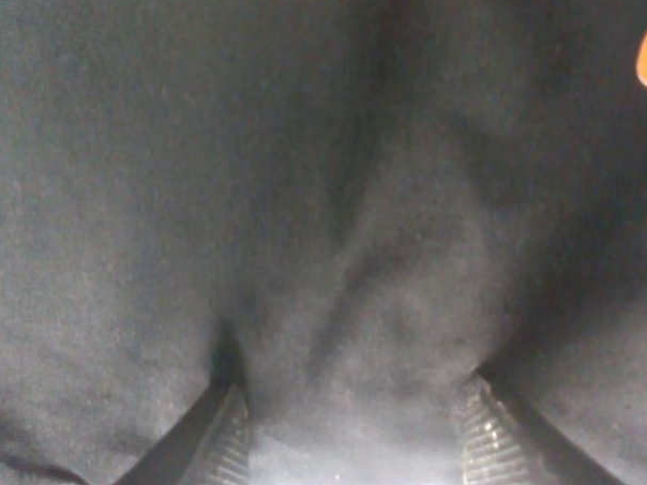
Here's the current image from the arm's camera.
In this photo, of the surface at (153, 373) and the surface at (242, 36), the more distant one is the surface at (153, 373).
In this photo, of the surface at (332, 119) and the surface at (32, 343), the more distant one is the surface at (32, 343).
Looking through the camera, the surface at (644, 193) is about 3.8 inches away.
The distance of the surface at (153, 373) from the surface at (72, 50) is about 2.3 inches.
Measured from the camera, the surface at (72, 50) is 3.8 inches away.
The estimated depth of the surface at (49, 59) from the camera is 3.8 inches.
